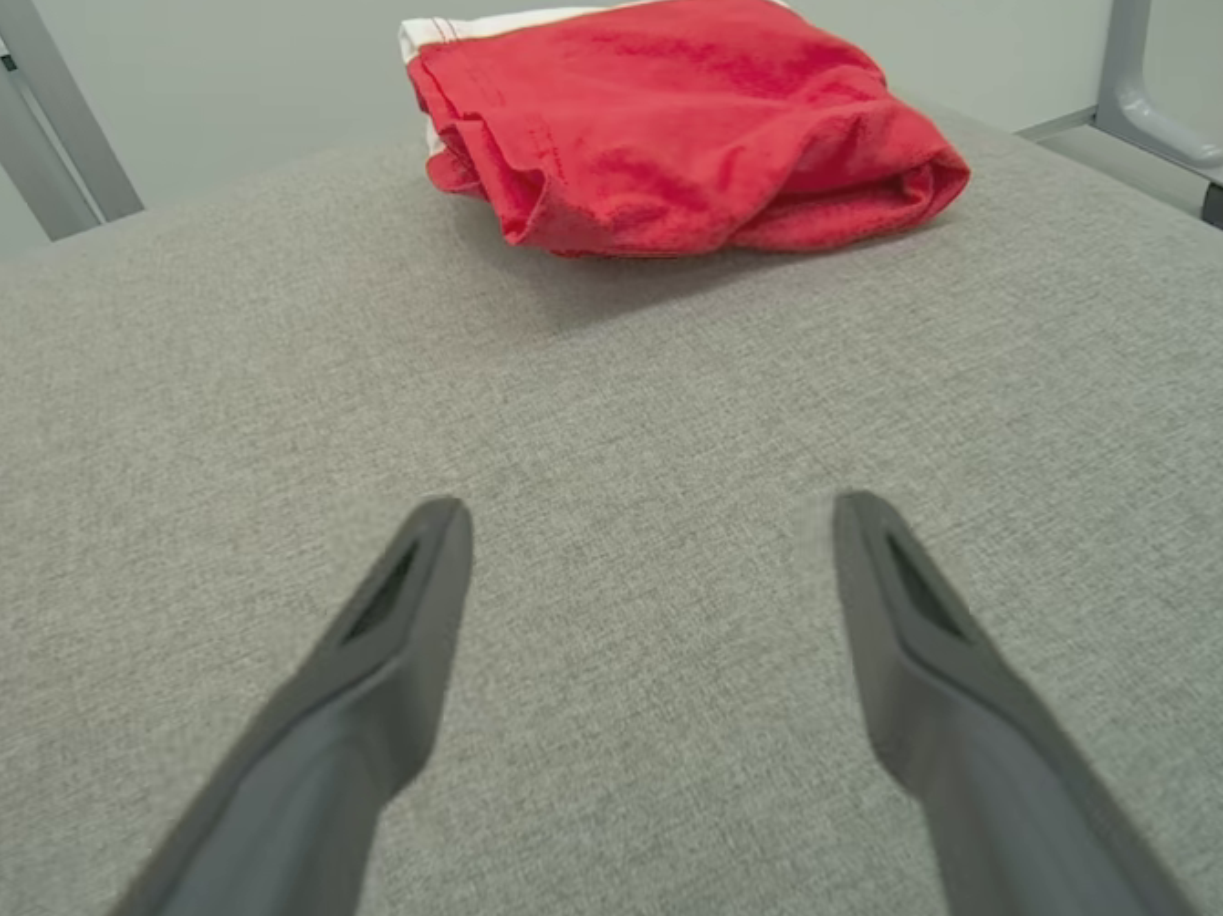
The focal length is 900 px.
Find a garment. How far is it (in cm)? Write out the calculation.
Position in the image: (663, 128)
Edges: (427, 136), (922, 116)
Size in the image = sqrt((922 - 427)^2 + (136 - 116)^2) = 495 px
Real size ≈ 16.0 cm
Distance = focal length * real size / size in the image = 900 * 16.0 / 495 = 29.1 cm
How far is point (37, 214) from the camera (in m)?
0.68
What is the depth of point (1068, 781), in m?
0.07
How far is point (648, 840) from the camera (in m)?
0.17
